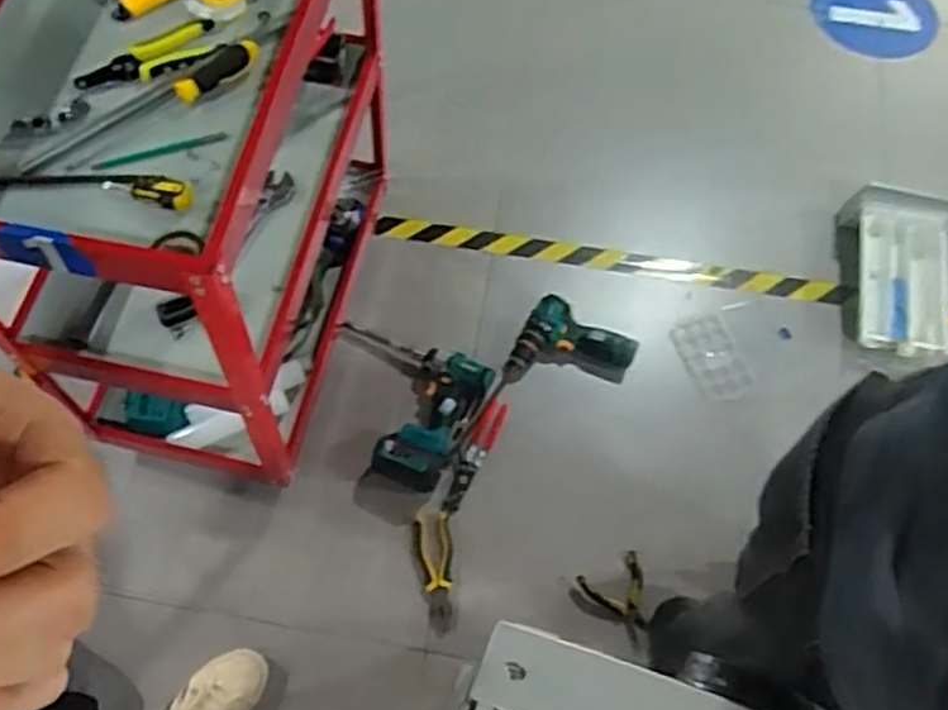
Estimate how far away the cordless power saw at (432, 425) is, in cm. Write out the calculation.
Edges: (341, 336), (495, 376)
Actual size across the line of sight ~ 27.2 cm
Size in pixels = sqrt((495 - 341)**2 + (376 - 336)**2) = 159 px
Focal length ~ 820 px
Distance from the camera = focal length * actual size / size in pixels = 820 * 27.2 / 159 = 140.3 cm
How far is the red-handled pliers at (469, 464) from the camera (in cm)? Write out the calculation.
Edges: (502, 398), (441, 510)
Actual size across the line of sight ~ 21.7 cm
Size in pixels = sqrt((502 - 441)**2 + (510 - 398)**2) = 128 px
Distance from the camera = focal length * actual size / size in pixels = 820 * 21.7 / 128 = 139.0 cm
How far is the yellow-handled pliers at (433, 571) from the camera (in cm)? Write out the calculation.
Edges: (428, 507), (442, 636)
Actual size across the line of sight ~ 22.0 cm
Size in pixels = sqrt((442 - 428)**2 + (636 - 507)**2) = 130 px
Distance from the camera = focal length * actual size / size in pixels = 820 * 22.0 / 130 = 138.8 cm
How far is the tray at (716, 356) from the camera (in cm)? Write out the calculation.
Edges: (692, 318), (733, 400)
Actual size across the line of sight ~ 16.6 cm
Size in pixels = sqrt((733 - 692)**2 + (400 - 318)**2) = 92 px
Distance from the camera = focal length * actual size / size in pixels = 820 * 16.6 / 92 = 148.0 cm
